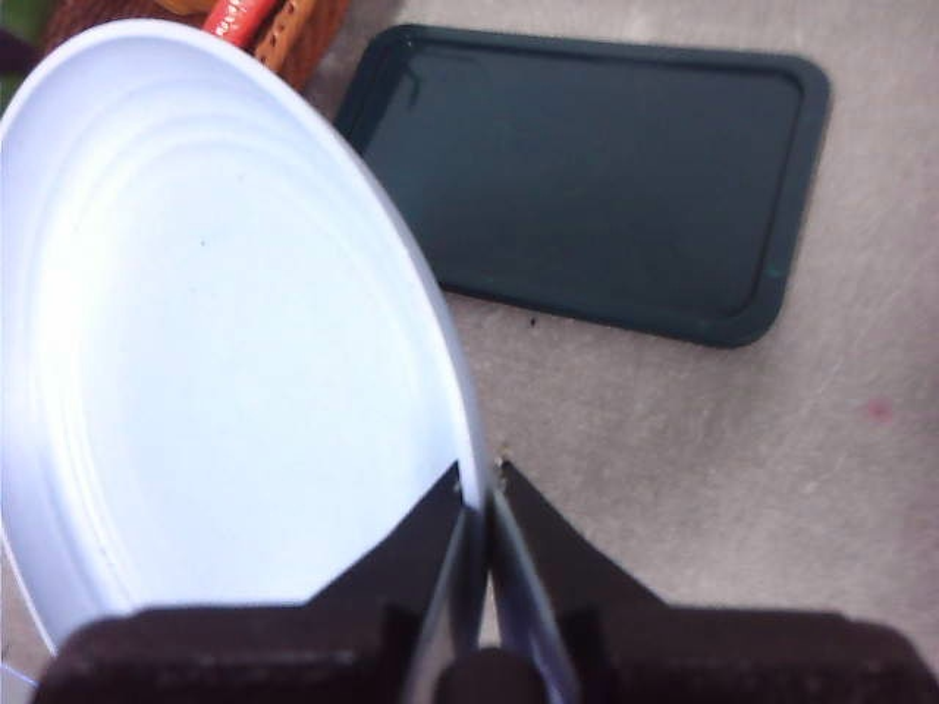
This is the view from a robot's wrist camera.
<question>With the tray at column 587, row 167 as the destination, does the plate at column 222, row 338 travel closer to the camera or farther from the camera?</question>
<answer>farther</answer>
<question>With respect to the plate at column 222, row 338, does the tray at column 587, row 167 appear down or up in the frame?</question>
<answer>up</answer>
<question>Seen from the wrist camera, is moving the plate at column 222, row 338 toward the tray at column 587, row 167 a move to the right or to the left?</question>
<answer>right</answer>
